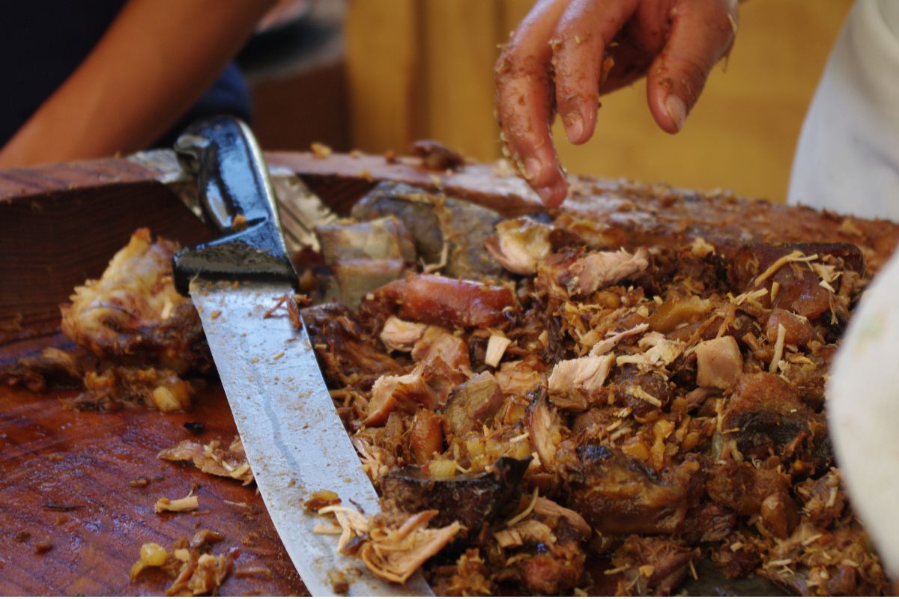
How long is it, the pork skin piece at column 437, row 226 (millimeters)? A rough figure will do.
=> 108
